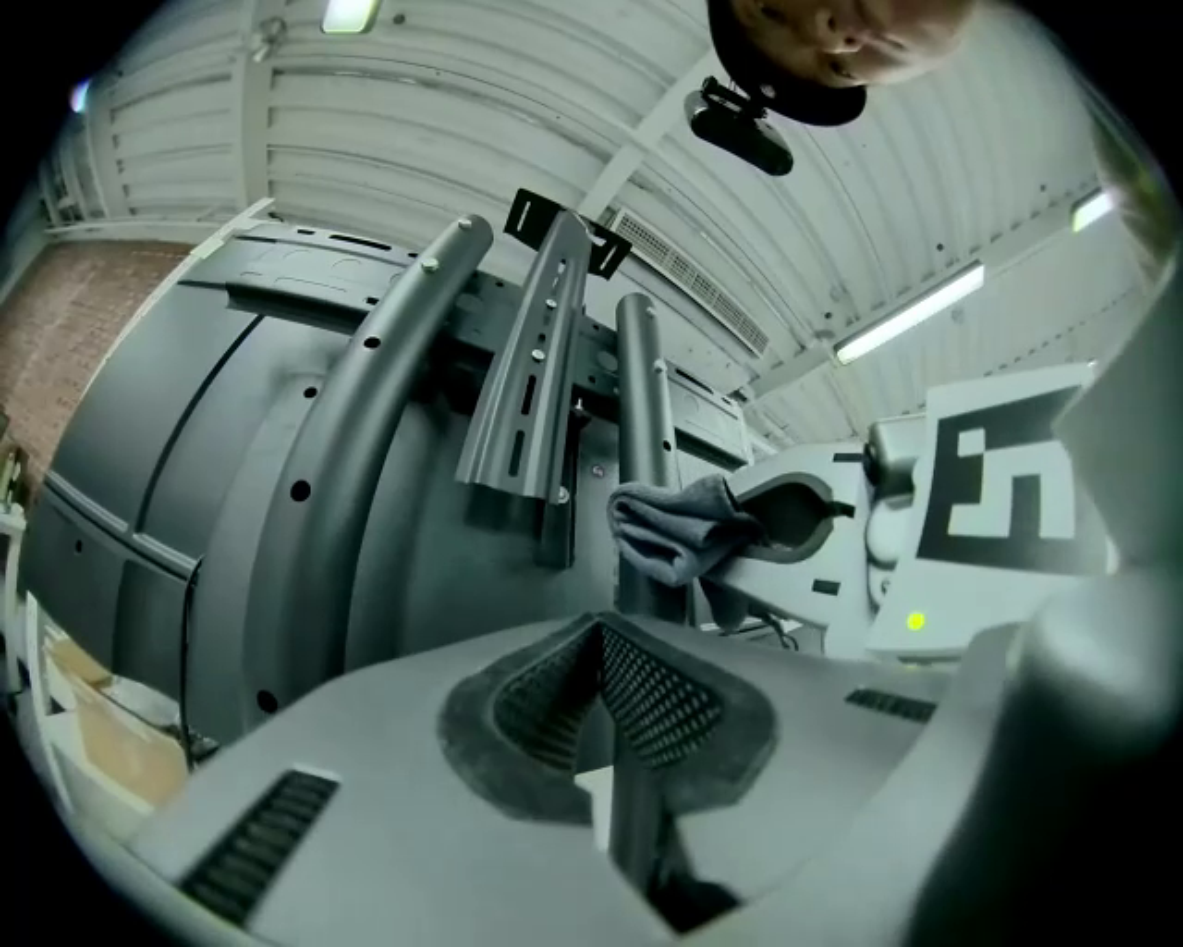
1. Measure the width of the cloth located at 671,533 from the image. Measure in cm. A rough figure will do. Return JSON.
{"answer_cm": 5}
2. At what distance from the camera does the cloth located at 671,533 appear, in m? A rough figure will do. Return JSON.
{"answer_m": 0.13}
